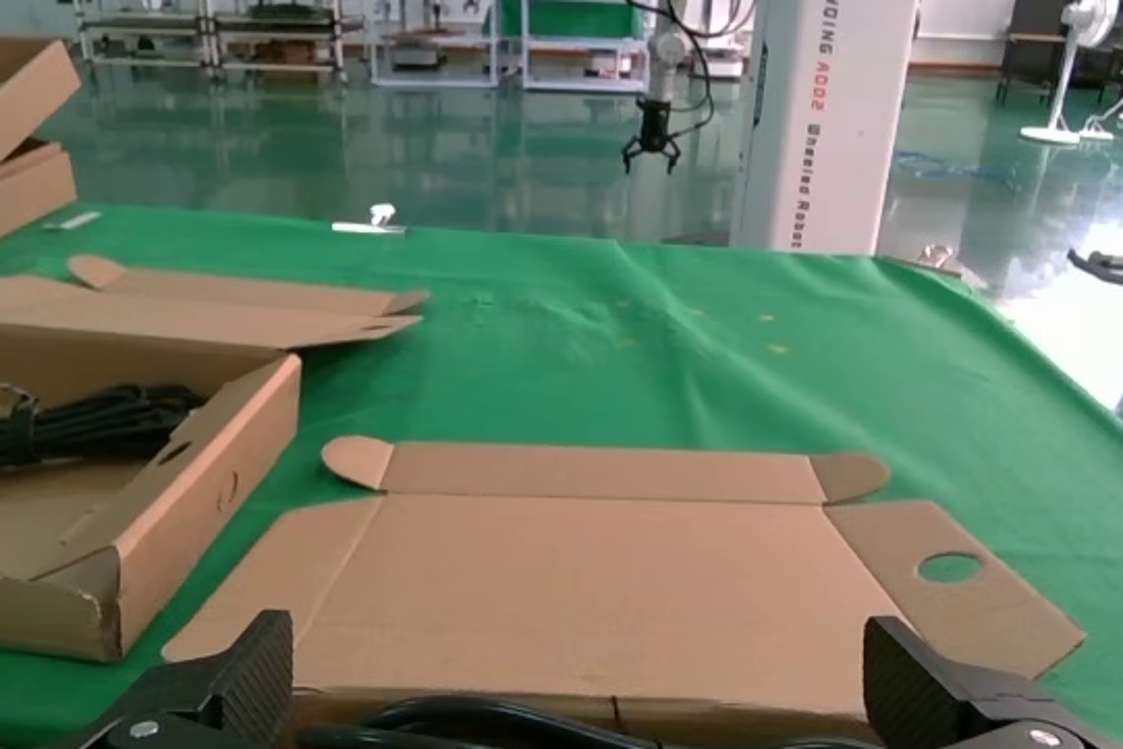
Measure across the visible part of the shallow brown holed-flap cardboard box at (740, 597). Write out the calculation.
True size: about 33.5 cm
Opposite edges: (229, 580), (1055, 608)
Size in the image = sqrt((1055 - 229)^2 + (608 - 580)^2) = 826 px
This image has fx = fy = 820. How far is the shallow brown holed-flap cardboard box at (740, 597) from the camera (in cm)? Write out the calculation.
Depth = focal length * true size / size in the image = 820 * 33.5 / 826 = 33.3 cm
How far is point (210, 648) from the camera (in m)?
0.283
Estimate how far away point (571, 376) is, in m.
0.532
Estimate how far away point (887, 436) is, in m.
0.475
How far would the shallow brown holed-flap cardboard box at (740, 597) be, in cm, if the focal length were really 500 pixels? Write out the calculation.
Depth = focal length * true size / size in the image = 500 * 33.5 / 826 = 20.3 cm
